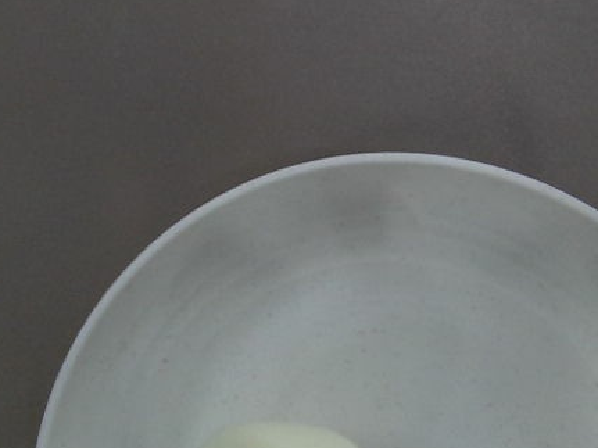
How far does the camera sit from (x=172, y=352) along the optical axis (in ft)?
0.638

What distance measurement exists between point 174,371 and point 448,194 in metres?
0.098

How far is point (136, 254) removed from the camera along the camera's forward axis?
214 millimetres

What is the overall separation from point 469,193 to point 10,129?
0.160m

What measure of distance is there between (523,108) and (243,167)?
0.300ft

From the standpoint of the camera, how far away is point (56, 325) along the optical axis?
214 mm

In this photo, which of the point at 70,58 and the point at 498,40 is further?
the point at 70,58

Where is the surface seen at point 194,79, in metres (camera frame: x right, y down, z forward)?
(-0.036, -0.049, 0.222)

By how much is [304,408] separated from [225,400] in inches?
0.97

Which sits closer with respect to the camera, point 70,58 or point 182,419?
point 182,419

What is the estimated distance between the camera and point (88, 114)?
226 millimetres

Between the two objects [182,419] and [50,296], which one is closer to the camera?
[182,419]

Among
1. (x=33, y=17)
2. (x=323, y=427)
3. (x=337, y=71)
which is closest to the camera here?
(x=323, y=427)

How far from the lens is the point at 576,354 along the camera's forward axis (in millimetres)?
184

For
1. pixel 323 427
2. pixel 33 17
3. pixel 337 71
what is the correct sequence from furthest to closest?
pixel 33 17, pixel 337 71, pixel 323 427

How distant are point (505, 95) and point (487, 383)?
0.297ft

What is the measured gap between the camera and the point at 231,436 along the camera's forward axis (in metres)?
0.188

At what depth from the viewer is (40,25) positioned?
9.22 inches

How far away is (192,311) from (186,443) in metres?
0.041

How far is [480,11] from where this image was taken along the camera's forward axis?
0.696 feet

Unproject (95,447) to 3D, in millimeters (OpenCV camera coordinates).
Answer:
(-59, 65, 183)

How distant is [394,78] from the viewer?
21.2 centimetres

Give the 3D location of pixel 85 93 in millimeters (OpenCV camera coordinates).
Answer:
(-75, -46, 227)
